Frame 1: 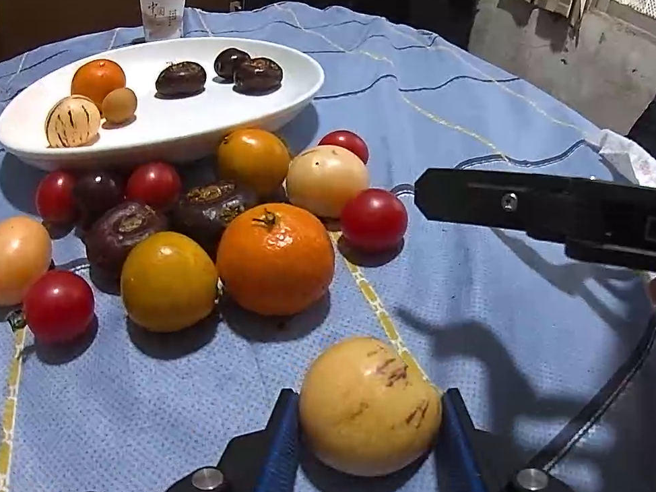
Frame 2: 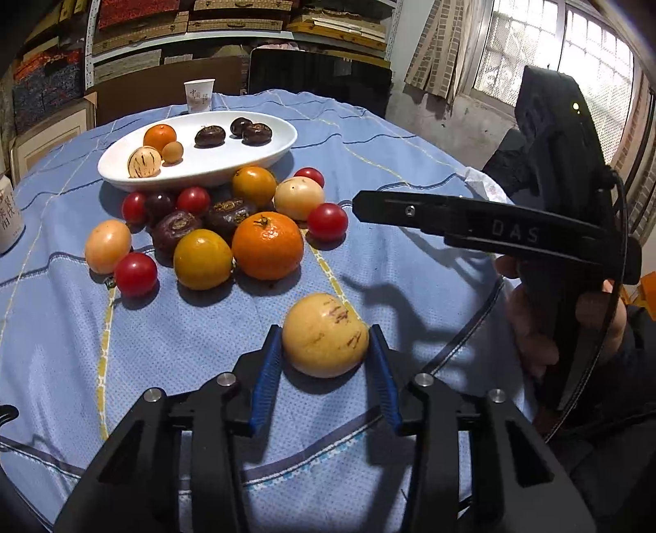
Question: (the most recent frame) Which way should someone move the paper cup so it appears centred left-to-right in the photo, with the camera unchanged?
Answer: right

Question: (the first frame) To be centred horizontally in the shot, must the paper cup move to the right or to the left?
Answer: right

